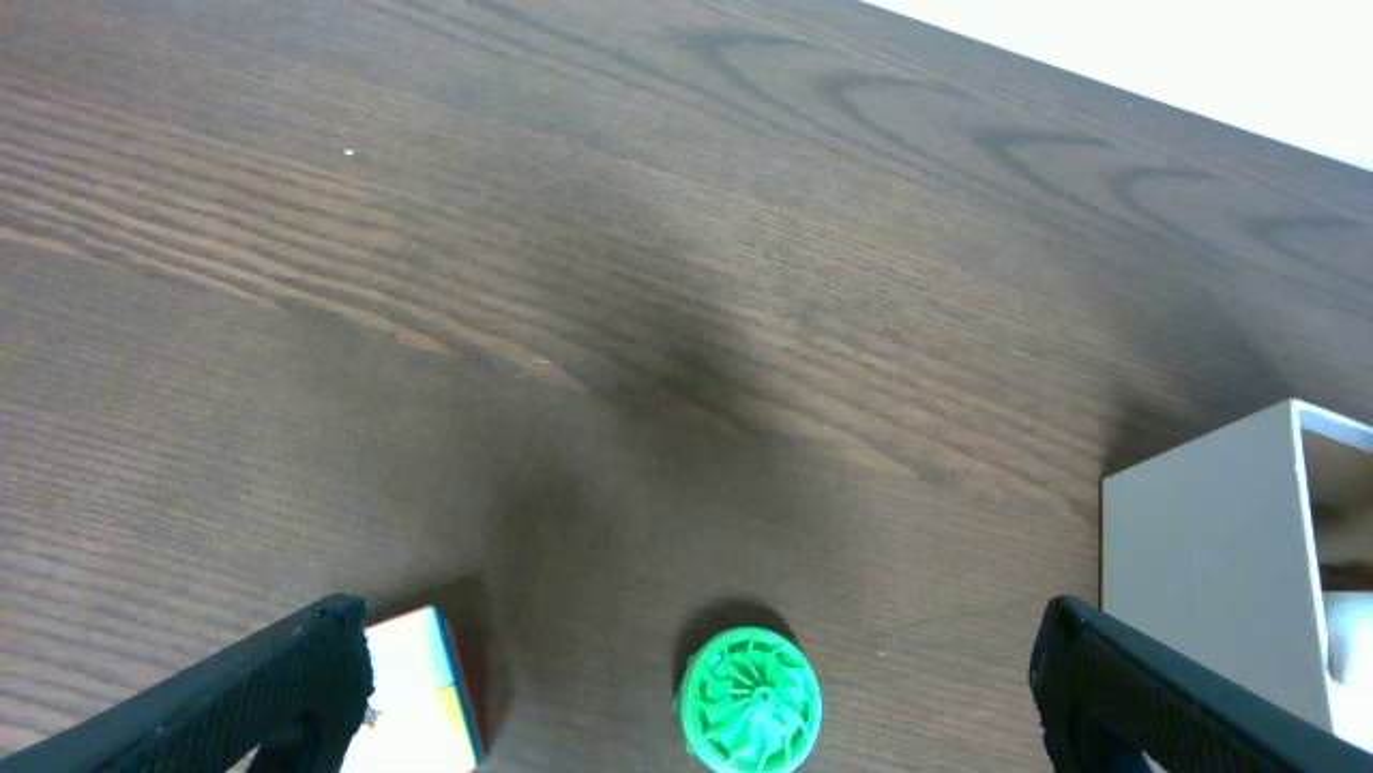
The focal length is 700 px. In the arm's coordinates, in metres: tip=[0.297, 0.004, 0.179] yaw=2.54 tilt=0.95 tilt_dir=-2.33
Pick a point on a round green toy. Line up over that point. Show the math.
Round green toy: pixel (751, 688)
Where the gripper would land: (576, 706)
Gap right in the picture: about 0.060 m
Gap up in the picture: about 0.006 m
Picture right, in the arm's axes = (cos(yaw), sin(yaw)) = (cos(2.54), sin(2.54)) = (-0.824, 0.566)
Picture up, in the arm's axes = (-sin(yaw), cos(yaw)) = (-0.566, -0.824)
Move = gap right * picture right + gap up * picture up = 0.060 * (-0.824, 0.566) + 0.006 * (-0.566, -0.824) = (-0.053, 0.029) m
Target = tip + move = (0.297, 0.004) + (-0.053, 0.029) = (0.244, 0.033) m
Length of the move = sqrt((-0.053)^2 + 0.029^2) = 0.060 m
Lined up already (within 0.02 m)? 0.060 >= 0.02, so no
